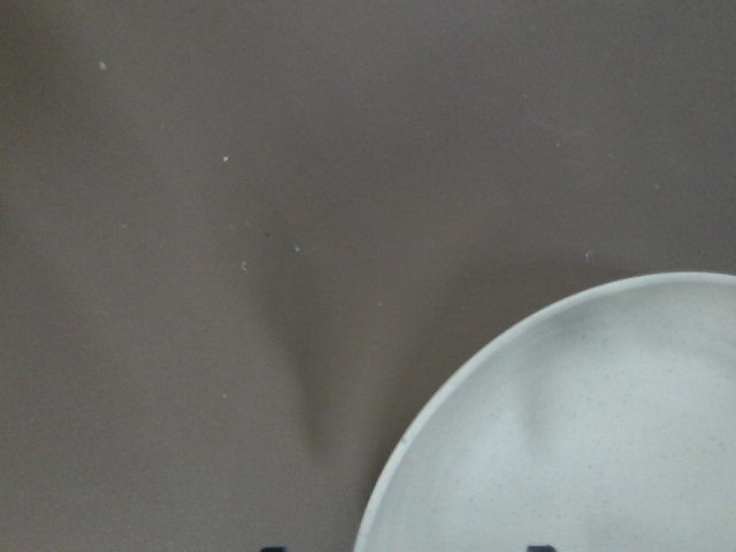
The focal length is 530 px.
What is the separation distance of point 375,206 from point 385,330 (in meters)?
0.04

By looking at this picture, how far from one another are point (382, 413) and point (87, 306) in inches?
3.92

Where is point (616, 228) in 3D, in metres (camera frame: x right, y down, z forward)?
(0.085, -0.017, 0.184)

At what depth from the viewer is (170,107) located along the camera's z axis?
165 mm

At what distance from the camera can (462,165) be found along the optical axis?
0.18m

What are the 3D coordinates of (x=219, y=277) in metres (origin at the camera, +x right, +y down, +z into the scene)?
(-0.047, 0.000, 0.170)

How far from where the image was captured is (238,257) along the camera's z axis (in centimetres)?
17.0

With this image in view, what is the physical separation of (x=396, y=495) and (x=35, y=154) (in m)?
0.15

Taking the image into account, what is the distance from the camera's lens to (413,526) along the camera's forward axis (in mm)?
171

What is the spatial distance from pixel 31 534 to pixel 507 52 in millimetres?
218

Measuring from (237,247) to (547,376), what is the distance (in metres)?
0.11

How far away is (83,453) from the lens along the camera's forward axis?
0.553ft

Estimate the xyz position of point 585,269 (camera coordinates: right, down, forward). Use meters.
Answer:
(0.074, -0.003, 0.183)

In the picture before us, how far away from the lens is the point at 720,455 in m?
0.19

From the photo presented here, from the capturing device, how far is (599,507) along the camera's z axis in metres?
0.18

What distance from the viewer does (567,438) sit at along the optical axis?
0.594 ft

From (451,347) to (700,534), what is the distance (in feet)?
0.37

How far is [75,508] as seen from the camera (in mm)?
169
